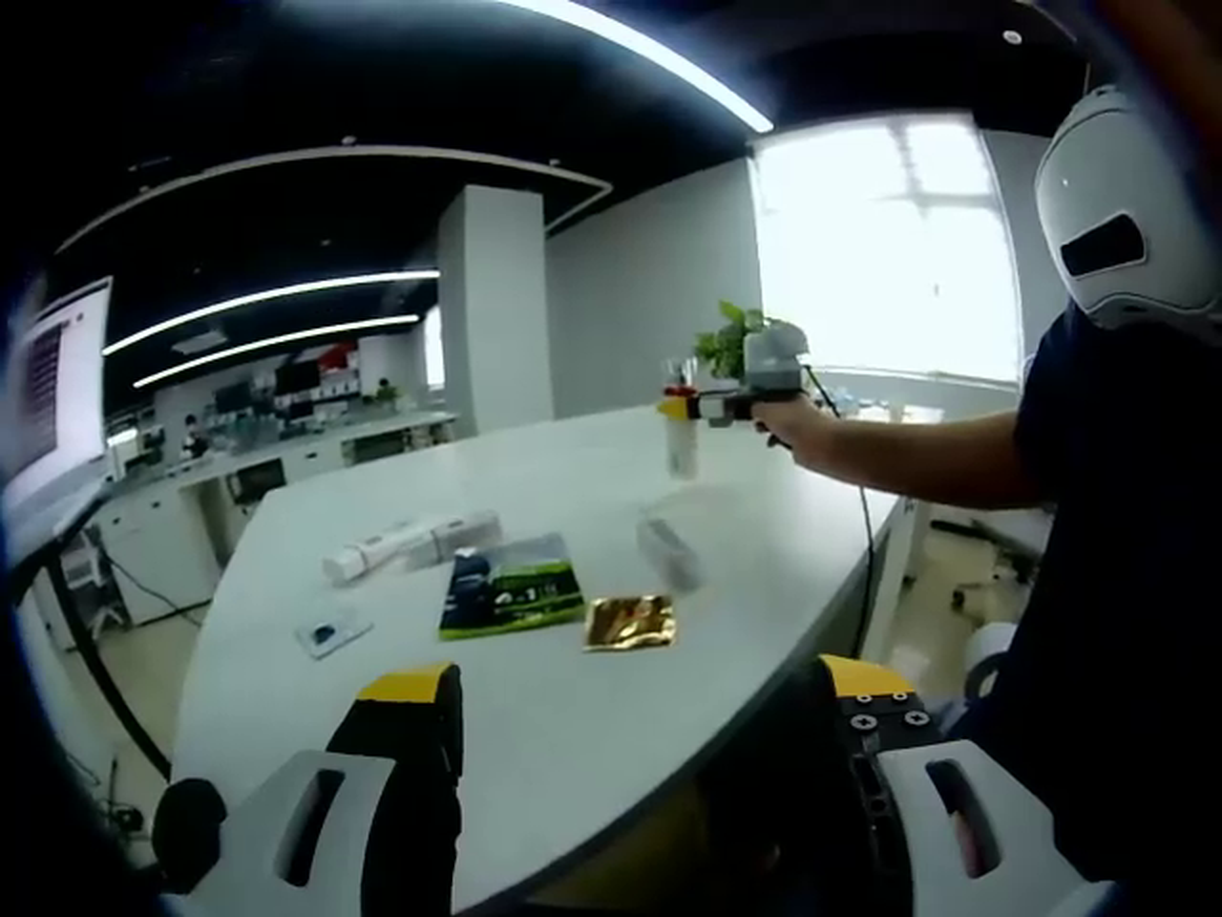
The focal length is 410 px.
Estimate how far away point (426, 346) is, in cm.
449.7
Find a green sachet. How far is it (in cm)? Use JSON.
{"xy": [510, 587], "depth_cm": 33.4}
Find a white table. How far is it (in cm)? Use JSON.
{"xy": [573, 746], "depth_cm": 17.7}
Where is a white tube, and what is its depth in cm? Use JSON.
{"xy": [382, 549], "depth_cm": 38.0}
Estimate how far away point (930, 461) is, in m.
0.280
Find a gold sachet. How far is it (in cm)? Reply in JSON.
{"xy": [631, 623], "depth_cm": 27.8}
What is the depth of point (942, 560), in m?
1.669
